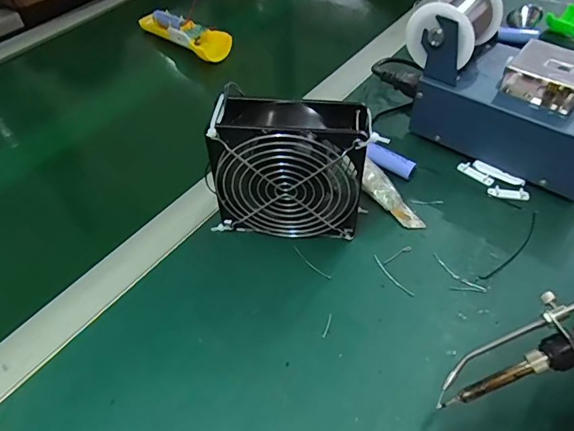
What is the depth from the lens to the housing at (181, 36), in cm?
64.7
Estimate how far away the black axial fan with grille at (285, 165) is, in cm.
38.4
